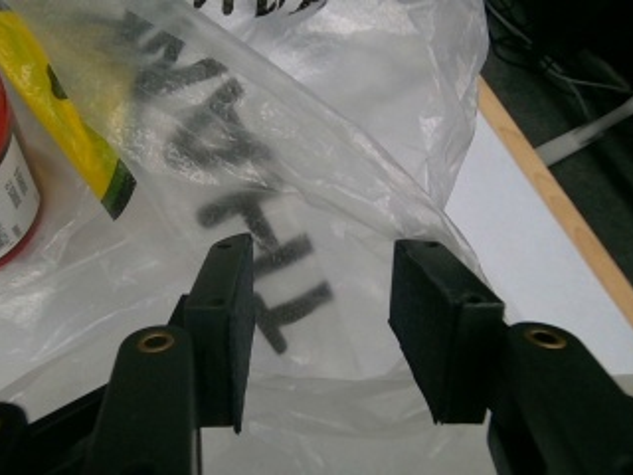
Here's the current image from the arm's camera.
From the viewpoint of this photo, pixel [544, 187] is 32.1 centimetres away.
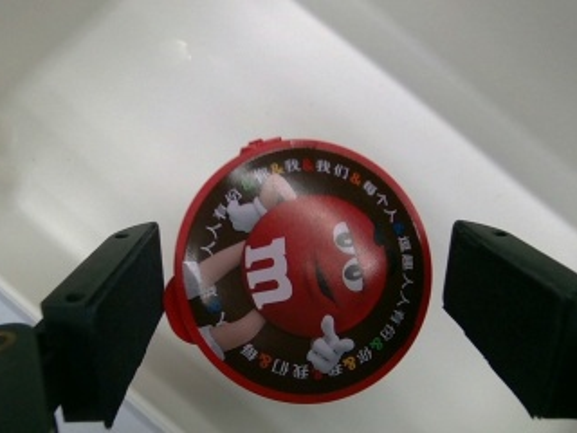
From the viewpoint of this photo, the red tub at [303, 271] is 9.4 centimetres away.
